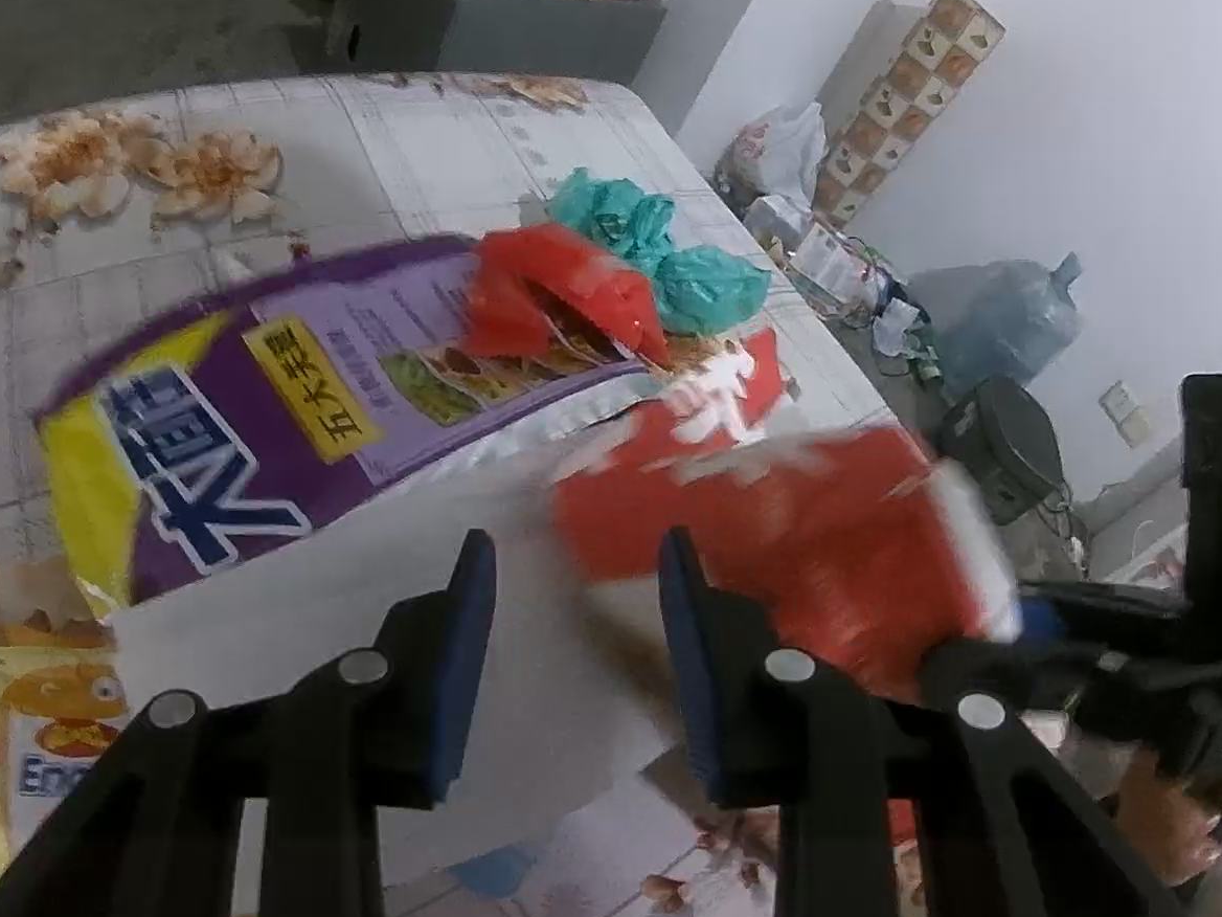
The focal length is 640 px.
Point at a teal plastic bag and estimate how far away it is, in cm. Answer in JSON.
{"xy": [710, 289], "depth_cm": 30.4}
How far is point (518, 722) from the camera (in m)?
0.136
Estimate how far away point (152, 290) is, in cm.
22.2
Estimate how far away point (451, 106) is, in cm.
38.0
